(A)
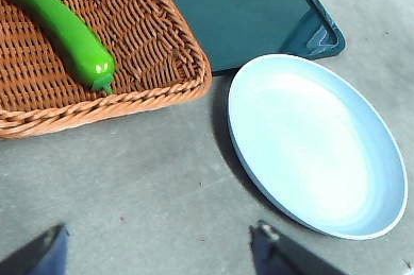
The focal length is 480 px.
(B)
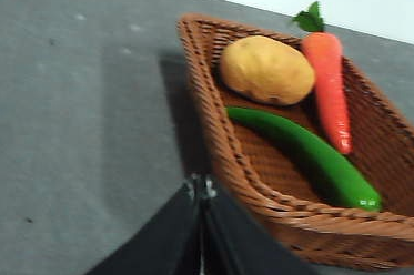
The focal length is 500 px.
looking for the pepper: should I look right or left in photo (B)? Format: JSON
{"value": "right"}
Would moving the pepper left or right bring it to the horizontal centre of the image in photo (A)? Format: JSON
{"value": "right"}
